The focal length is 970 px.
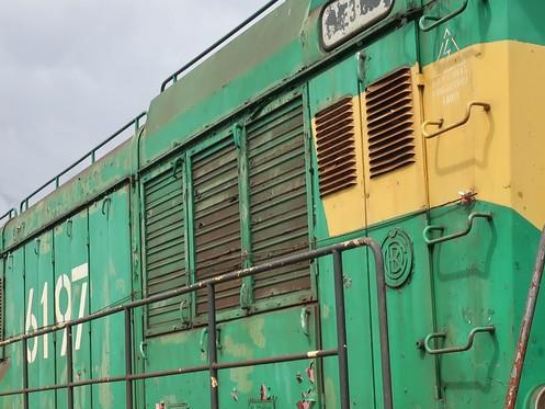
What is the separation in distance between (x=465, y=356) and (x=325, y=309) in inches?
36.8

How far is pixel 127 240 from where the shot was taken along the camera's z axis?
6835 mm

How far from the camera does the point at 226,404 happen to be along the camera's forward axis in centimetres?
532

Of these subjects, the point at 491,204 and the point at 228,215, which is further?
the point at 228,215

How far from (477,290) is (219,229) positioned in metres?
2.13

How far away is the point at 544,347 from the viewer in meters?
3.80

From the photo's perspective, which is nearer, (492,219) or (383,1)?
(492,219)

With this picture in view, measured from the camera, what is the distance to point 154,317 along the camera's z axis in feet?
20.7

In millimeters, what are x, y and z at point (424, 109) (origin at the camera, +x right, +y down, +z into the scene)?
(655, -407, 4207)

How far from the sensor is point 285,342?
4.87 meters

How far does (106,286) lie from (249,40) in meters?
2.40

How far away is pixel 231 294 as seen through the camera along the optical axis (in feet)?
17.9

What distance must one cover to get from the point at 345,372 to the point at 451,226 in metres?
0.96

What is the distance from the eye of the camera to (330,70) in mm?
4825

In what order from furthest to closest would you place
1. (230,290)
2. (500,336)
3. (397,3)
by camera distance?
(230,290), (397,3), (500,336)

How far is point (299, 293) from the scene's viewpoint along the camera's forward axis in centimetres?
482

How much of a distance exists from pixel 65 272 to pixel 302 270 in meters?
3.76

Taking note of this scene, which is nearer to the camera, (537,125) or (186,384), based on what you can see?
(537,125)

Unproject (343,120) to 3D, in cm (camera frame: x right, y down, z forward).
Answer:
(34, -40, 466)

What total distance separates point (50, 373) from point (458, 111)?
5.27m

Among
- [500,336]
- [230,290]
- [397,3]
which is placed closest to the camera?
[500,336]

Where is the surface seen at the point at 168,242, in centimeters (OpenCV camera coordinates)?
(-67, 25, 626)

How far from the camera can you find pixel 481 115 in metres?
3.90
